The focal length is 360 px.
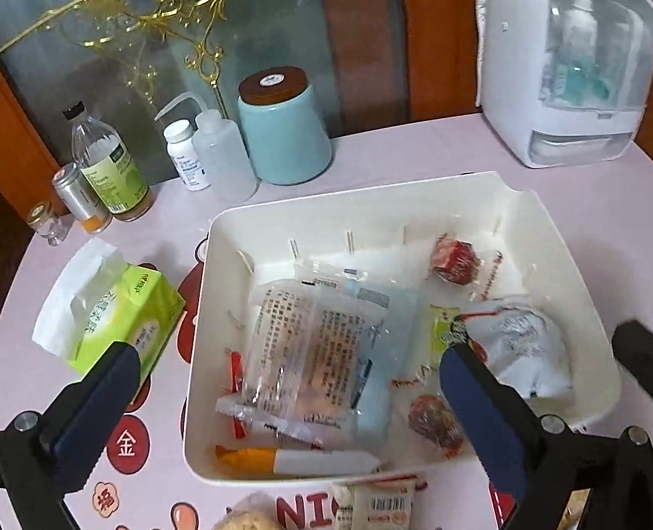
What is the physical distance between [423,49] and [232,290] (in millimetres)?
443

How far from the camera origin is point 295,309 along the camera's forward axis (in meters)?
0.262

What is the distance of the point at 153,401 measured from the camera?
0.316 metres

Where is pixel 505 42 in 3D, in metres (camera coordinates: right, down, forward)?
(0.237, -0.273, 0.348)

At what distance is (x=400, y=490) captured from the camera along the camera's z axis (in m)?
0.239

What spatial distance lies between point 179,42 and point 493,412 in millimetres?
525

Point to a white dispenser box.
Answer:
(574, 60)

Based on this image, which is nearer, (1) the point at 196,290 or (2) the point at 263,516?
(2) the point at 263,516

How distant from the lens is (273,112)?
1.275 feet

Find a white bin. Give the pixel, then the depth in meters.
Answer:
(510, 200), 0.340 meters

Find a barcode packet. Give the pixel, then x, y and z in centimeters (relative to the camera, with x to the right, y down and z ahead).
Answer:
[373,520], at (4.2, 19.7, 22.4)

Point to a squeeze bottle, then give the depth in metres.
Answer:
(225, 153), 0.415 metres

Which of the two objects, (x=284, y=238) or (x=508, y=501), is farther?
(x=284, y=238)

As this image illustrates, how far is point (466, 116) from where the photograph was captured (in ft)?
1.745

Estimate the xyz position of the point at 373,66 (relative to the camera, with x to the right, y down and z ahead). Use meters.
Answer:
(0.080, -0.306, 0.495)

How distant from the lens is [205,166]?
426mm

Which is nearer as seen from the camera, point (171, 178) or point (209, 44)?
point (209, 44)

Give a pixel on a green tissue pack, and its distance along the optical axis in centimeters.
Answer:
(114, 316), 29.8 centimeters

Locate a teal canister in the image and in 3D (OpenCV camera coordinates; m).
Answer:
[283,130], at (-0.050, -0.161, 0.408)

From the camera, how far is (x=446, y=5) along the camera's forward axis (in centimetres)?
40.2

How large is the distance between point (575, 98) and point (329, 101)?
38.0 cm

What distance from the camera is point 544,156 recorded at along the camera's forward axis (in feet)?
1.375

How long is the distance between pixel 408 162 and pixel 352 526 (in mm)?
439
